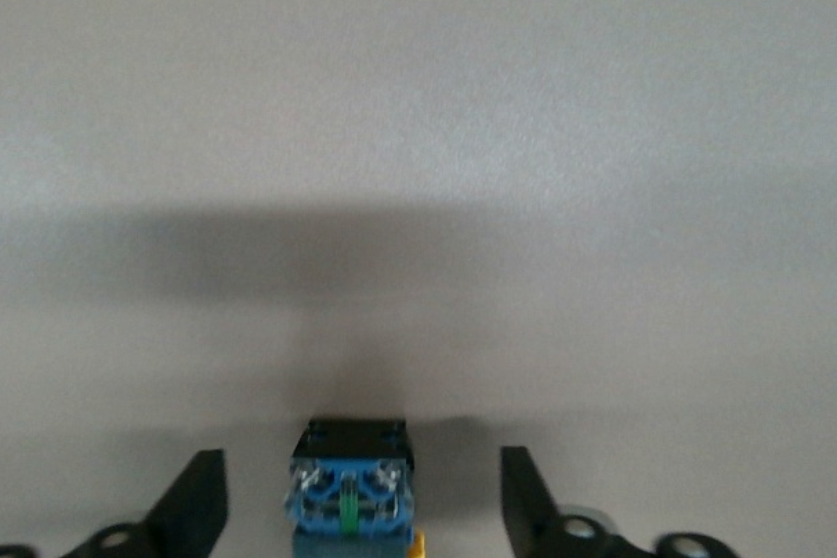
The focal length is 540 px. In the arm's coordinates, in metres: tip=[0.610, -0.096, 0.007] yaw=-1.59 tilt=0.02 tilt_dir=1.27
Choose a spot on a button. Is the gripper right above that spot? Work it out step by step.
Button: pixel (350, 503)
Where the gripper would land: (363, 463)
Error right in the picture ≈ -0.002 m
Error up in the picture ≈ -0.001 m
Picture right, in the arm's axes = (cos(yaw), sin(yaw)) = (cos(-1.59), sin(-1.59)) = (-0.019, -1.000)
Picture up, in the arm's axes = (-sin(yaw), cos(yaw)) = (1.000, -0.019)
Move = error right × picture right + error up × picture up = -0.002 × (-0.019, -1.000) + (-0.001) × (1.000, -0.019) = (-0.001, 0.002) m
Target = tip + move = (0.610, -0.096) + (-0.001, 0.002) = (0.609, -0.094) m
Length of the move = √((-0.001)² + 0.002²) = 0.002 m
Lined up (within 0.02 m)? 0.002 < 0.02, so yes
